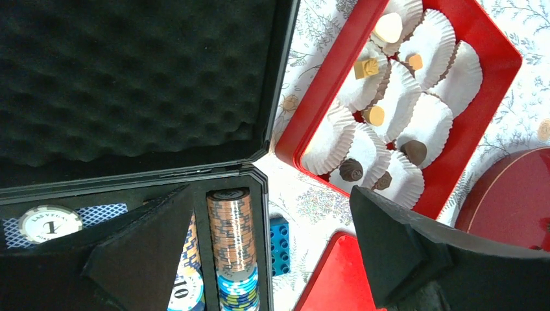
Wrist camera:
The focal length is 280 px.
How far back from the lens is the open black poker-chip case at pixel (130, 78) in inches?
7

Seen from the camera, which is farther off, pixel (371, 109) or pixel (164, 189)?
pixel (371, 109)

In this picture, how far from the camera is pixel (192, 88) in inches?
8

What's the range from the camera to pixel (123, 77) in inches?
7

